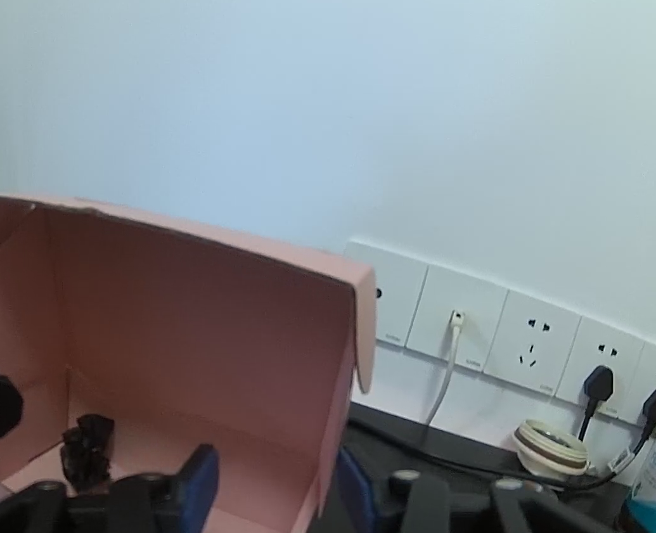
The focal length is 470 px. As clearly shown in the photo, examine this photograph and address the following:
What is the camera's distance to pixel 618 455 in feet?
1.357

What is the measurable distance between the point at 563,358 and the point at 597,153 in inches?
8.53

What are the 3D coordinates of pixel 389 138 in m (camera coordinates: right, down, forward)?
(0.065, -0.134, 0.474)

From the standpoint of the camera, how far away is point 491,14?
1.451 feet

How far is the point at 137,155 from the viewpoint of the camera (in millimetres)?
536

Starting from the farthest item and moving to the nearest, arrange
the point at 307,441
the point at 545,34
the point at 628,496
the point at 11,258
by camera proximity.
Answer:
1. the point at 545,34
2. the point at 628,496
3. the point at 307,441
4. the point at 11,258

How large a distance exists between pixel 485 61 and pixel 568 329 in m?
0.288

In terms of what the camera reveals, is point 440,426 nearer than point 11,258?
No

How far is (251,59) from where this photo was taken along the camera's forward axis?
500mm

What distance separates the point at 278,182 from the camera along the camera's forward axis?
1.642 feet

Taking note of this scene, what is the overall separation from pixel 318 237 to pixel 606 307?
0.317 metres

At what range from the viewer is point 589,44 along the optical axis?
1.378ft

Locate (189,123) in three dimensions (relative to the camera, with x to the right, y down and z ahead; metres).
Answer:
(-0.157, -0.173, 0.520)

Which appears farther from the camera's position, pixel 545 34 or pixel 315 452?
pixel 545 34

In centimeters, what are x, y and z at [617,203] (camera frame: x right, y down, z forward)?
(30.5, -7.8, 42.3)

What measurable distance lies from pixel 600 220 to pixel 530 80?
161 millimetres

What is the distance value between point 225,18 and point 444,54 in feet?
0.843

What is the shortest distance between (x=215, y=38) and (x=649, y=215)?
1.718 feet

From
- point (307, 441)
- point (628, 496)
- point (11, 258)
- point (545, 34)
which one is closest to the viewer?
point (11, 258)

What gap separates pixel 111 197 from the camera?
0.546 m

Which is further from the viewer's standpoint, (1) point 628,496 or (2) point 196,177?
(2) point 196,177

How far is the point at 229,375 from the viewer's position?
219 millimetres

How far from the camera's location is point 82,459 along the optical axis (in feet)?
0.694
